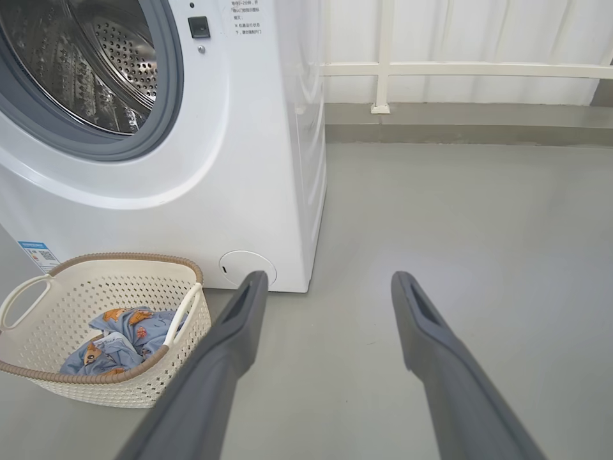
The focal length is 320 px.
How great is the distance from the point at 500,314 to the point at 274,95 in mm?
513

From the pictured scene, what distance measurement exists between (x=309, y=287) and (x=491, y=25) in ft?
3.410

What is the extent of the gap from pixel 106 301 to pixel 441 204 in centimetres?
77.0

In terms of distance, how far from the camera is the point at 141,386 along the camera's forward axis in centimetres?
38.9

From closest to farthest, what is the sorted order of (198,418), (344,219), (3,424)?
(198,418) → (3,424) → (344,219)

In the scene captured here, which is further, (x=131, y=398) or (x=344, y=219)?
(x=344, y=219)

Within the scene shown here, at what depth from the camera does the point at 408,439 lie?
0.405 metres

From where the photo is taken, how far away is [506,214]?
739 millimetres

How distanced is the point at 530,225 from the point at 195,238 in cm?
73.1

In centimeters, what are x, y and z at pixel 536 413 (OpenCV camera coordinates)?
(31.6, 25.3, 41.0)

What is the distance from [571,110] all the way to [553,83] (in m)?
0.118

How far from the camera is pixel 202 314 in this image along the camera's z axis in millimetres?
509

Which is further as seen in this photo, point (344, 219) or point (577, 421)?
point (344, 219)

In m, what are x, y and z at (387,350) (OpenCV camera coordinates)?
(0.132, 0.195, 0.505)

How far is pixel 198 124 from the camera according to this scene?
1.359 ft

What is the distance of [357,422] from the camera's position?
0.427 metres

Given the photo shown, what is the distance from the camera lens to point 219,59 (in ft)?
1.168

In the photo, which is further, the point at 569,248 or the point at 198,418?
the point at 569,248

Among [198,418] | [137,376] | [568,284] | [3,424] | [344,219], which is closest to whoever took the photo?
[198,418]

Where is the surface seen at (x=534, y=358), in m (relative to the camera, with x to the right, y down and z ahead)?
(0.355, 0.201, 0.468)

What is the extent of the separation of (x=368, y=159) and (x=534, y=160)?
510mm

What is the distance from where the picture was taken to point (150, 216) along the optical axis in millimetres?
510

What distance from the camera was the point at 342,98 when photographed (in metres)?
1.194
